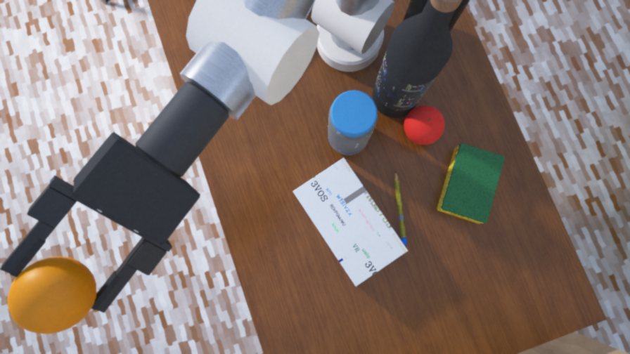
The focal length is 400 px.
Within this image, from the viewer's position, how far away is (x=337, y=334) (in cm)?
62.5

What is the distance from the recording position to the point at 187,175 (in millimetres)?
1430

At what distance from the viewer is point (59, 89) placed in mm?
1485

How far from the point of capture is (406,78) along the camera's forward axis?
507 millimetres

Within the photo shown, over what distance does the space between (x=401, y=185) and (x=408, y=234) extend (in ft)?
0.261

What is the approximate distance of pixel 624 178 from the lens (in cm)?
139.5

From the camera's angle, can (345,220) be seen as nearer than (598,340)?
Yes

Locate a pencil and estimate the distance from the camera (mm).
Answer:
(400,209), 642 mm

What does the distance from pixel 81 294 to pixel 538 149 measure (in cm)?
147.4

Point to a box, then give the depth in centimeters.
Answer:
(350,221), 60.1 centimeters

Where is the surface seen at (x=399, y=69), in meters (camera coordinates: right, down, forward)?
(0.104, -0.133, 0.498)

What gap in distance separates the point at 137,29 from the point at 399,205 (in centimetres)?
132.4

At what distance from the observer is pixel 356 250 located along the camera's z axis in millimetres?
595

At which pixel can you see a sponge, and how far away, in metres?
[471, 183], 0.623 metres

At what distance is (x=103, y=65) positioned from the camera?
1.494 m

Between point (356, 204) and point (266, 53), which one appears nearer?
point (266, 53)

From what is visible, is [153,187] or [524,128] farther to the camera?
[524,128]

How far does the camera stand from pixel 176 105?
0.348 m

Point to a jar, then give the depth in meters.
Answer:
(351, 122), 0.535 meters

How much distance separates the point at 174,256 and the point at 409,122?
105.7 centimetres

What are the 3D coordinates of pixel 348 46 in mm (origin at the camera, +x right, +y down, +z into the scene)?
(53, -207, 639)
